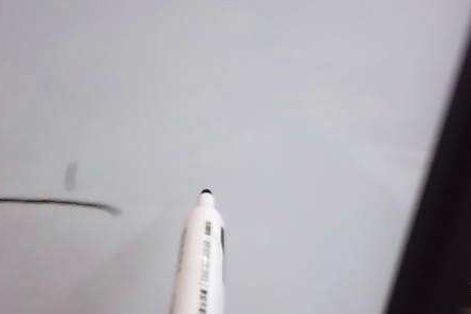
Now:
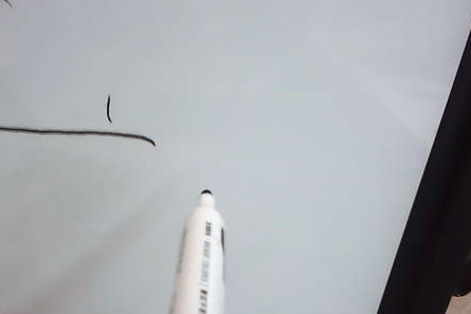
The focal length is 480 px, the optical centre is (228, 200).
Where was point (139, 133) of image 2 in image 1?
[99, 202]
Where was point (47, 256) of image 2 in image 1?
out of view
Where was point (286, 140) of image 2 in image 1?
[255, 210]
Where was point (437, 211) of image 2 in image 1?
[417, 289]
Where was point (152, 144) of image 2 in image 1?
[113, 213]
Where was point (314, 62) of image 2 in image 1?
[283, 131]
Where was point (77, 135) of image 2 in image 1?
[34, 203]
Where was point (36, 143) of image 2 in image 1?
out of view
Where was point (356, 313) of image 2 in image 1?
out of view
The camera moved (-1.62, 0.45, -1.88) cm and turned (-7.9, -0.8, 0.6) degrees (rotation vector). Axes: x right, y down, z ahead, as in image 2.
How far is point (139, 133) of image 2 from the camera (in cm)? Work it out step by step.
In image 1: (99, 202)
Lens distortion: small
With the camera's turn undone = (99, 202) rotated by (7.9, 0.8, -0.6) degrees = (105, 137)
Parallax in x = 105 - 139 = -34 px
Pixels from centre = 105 - 228 = -123 px
Depth = (focal length * move right - pixels from centre * move ahead) / parallax = (480 * (-1.62) - (-123) * (-1.88)) / (-34) = (-777.6 - 231.24) / (-34) = -1008.84 / (-34) = 29.7 cm
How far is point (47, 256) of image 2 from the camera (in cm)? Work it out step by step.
In image 1: out of view, so can't triangulate
Depth by eye: about 34.7 cm
